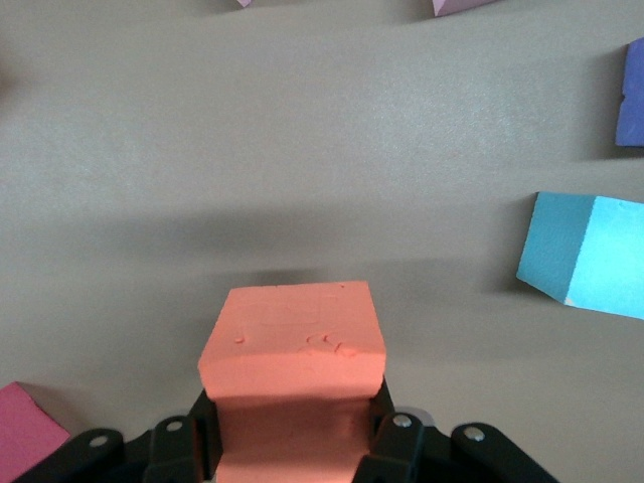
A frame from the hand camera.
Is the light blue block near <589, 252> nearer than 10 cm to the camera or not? No
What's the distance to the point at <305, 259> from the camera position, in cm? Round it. 26 cm
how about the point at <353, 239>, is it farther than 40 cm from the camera No
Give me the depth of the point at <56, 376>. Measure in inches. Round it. 11 in
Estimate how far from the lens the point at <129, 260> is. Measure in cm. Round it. 27 cm
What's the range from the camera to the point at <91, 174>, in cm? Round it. 26 cm
